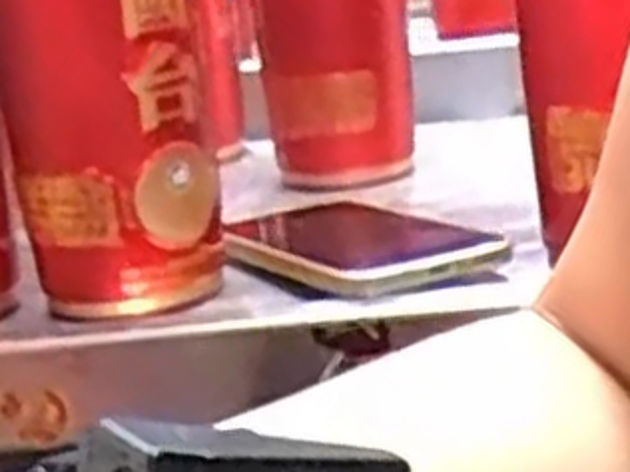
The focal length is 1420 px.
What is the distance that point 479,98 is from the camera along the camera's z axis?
3.192 ft

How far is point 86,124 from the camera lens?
1.949ft

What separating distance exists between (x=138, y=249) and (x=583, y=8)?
195 millimetres

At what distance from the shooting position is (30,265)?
60.2 cm

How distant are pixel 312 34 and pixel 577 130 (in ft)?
0.909

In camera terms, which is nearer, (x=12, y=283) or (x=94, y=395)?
(x=94, y=395)

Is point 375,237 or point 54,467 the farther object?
point 375,237

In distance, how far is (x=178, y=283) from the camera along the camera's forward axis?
1.881ft

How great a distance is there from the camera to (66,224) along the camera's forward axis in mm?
561

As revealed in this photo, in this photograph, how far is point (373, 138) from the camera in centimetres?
76.2

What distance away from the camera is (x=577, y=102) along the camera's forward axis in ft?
1.669

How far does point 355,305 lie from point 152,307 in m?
0.095

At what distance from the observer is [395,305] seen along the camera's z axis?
51.9 cm

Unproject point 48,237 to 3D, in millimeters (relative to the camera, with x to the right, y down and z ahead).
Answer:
(-106, 1, 570)

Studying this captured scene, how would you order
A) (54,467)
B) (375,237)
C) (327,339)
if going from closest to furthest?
(54,467) → (327,339) → (375,237)

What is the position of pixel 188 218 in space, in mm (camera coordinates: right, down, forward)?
(-50, -7, 568)

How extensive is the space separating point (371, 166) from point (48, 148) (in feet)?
0.769

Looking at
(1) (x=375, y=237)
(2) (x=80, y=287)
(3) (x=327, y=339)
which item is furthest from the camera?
(1) (x=375, y=237)

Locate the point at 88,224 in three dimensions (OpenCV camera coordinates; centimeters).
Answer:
(-8.7, -0.5, 54.8)

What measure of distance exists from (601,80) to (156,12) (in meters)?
0.170

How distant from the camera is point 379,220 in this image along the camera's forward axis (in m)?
0.689

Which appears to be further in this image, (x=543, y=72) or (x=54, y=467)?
(x=543, y=72)
